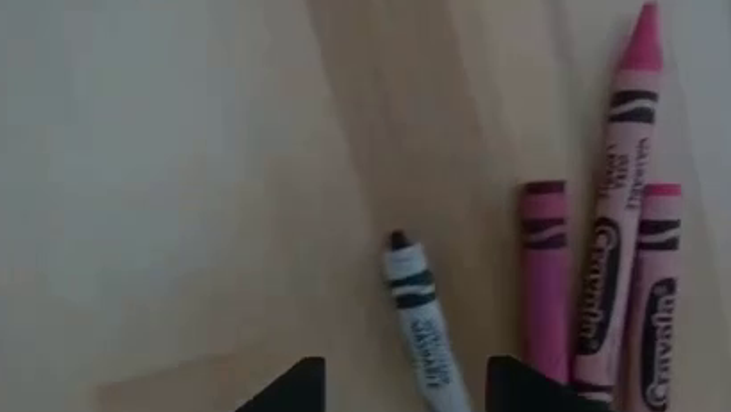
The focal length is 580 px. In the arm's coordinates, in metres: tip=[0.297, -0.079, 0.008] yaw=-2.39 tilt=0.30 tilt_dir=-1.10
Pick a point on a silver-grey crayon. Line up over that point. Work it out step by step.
Silver-grey crayon: at (439, 373)
Going straight down, the gripper lands at: (399, 359)
Offset right in the image ≈ 0.008 m
Offset up in the image ≈ -0.002 m
Image right, in the arm's axes = (cos(yaw), sin(yaw)) = (cos(-2.39), sin(-2.39)) = (-0.731, -0.683)
Image up, in the arm's axes = (-sin(yaw), cos(yaw)) = (0.683, -0.731)
Move = offset right × image right + offset up × image up = 0.008 × (-0.731, -0.683) + (-0.002) × (0.683, -0.731) = (-0.007, -0.004) m
Goal = tip + move = (0.297, -0.079) + (-0.007, -0.004) = (0.290, -0.083) m
Length of the move = √((-0.007)² + (-0.004)²) = 0.008 m
Already lined up (within 0.02 m)? 0.008 < 0.02, so yes
